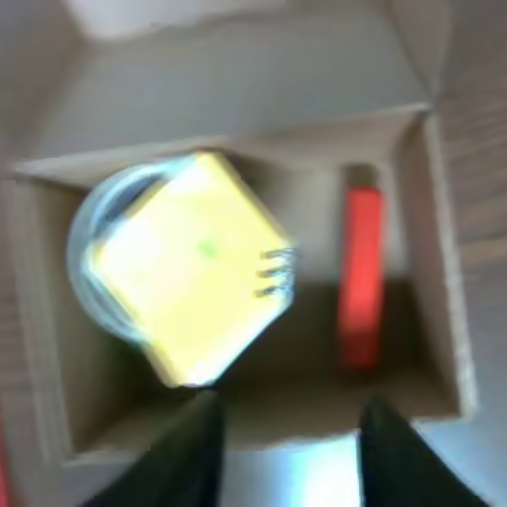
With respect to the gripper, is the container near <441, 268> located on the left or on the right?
right
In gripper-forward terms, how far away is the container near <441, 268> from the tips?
11.8 cm
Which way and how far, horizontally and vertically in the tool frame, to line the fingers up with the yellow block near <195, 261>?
left: 4.3 cm; down: 2.4 cm
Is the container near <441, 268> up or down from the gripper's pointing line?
down
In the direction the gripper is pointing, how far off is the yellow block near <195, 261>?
11.8 cm
